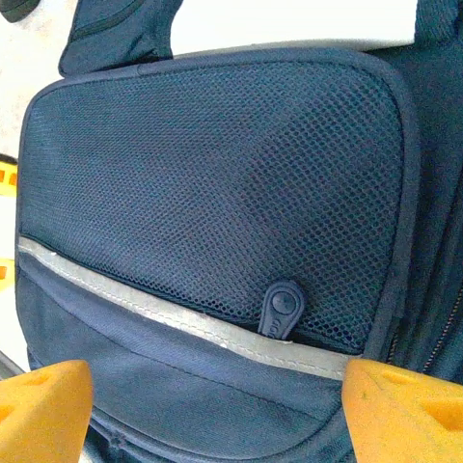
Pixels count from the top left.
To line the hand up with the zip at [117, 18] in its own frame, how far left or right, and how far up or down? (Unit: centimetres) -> 5.5 centimetres to the left, 9.0 centimetres up.
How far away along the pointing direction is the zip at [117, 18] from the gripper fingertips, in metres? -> 0.175 metres.
